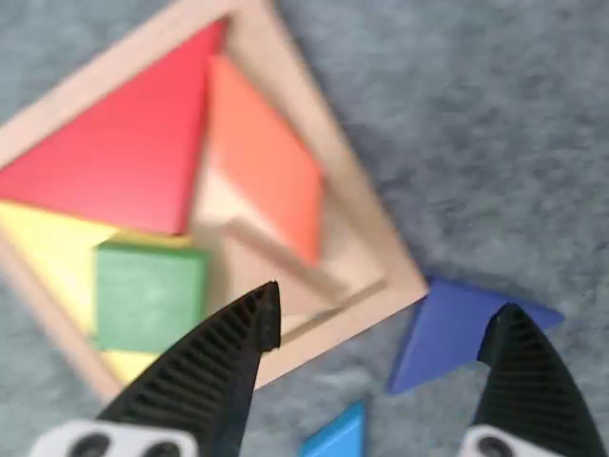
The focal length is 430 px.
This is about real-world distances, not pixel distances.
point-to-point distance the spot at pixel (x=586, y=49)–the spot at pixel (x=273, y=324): 13.0 cm
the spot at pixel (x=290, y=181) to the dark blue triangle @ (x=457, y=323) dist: 7.7 cm
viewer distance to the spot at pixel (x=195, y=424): 7.9 cm
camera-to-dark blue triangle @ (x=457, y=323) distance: 15.2 cm
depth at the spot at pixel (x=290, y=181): 14.2 cm
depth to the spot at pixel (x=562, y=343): 16.4 cm
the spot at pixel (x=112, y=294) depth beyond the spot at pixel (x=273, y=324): 3.3 cm
